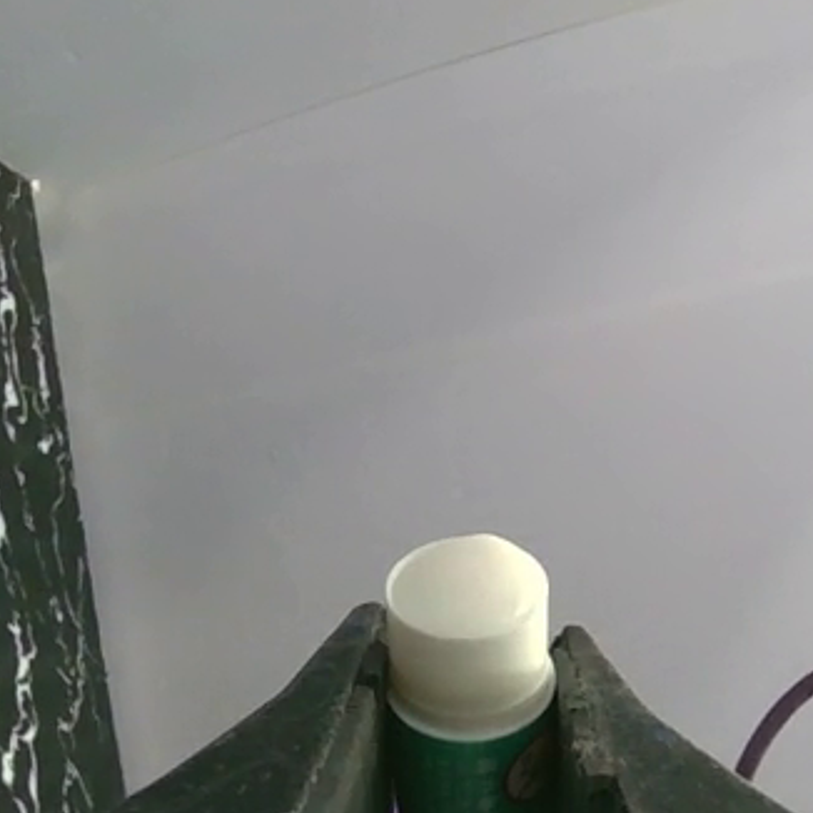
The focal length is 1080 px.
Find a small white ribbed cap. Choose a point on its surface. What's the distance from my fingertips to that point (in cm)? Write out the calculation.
Where the fingertips would meet: pixel (472, 638), depth ≈ 14.9 cm
Small white ribbed cap: pixel (467, 587), depth ≈ 11.4 cm
Forward = object depth − fingertip depth = 11.4 − 14.9 = -3.5 cm
Right of the fingertips ≈ 0.0 cm
Down from the fingertips ≈ -0.9 cm
Straight-line distance = √(forward² + right² + down²) = √((-3.5)² + 0.0² + (-0.9)²) = 3.6 cm
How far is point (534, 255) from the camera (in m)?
0.836
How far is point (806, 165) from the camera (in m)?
0.794
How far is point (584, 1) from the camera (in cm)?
82.1
